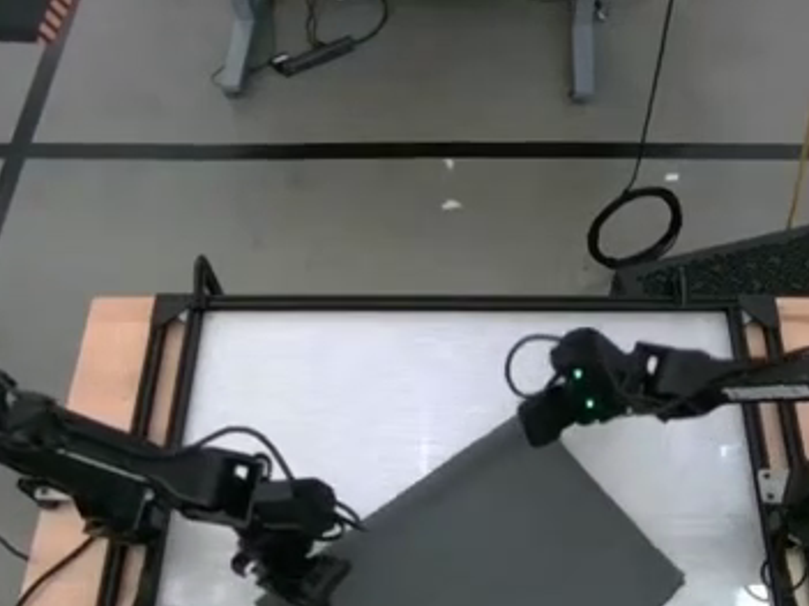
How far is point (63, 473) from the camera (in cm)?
82.5
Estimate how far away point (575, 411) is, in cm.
95.5
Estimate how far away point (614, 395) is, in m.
0.882
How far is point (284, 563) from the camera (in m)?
0.873
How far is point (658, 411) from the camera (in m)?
0.819
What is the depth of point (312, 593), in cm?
84.0
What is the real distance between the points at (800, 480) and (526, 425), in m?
0.340
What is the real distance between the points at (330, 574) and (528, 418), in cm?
30.9
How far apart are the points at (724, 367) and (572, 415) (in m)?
0.236
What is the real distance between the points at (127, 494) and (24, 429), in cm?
24.2
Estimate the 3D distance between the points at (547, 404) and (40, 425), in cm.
56.5
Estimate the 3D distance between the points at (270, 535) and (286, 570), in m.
0.052
